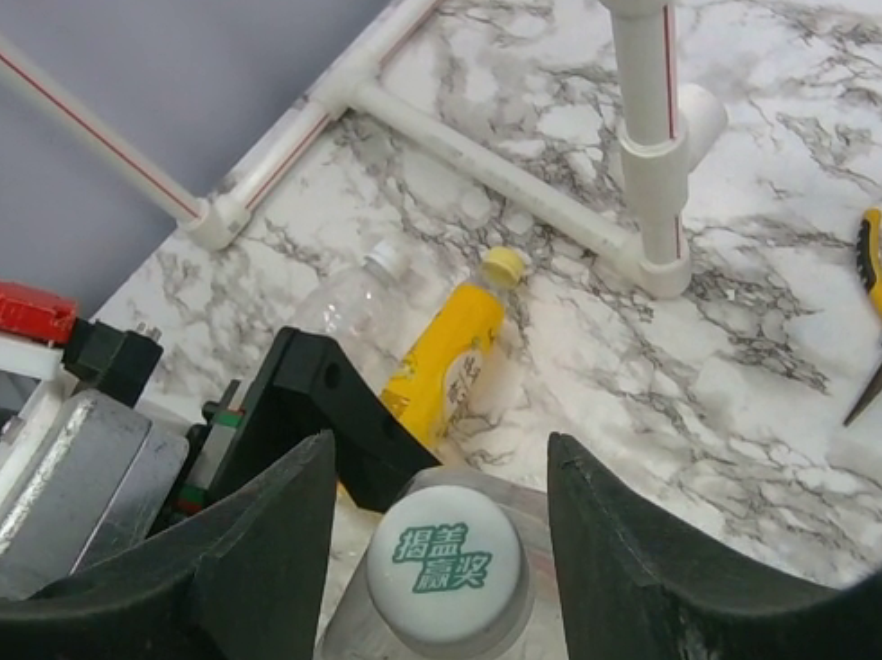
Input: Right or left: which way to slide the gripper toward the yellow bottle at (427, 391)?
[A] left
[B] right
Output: A
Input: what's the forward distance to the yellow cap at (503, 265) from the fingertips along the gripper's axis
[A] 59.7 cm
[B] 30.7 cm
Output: B
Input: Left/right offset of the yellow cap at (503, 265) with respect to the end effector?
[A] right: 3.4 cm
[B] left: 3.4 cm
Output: A
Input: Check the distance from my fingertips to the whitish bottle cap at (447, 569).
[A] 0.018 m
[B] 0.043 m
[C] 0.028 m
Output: C
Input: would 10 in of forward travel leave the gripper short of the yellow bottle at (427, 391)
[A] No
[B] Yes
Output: A
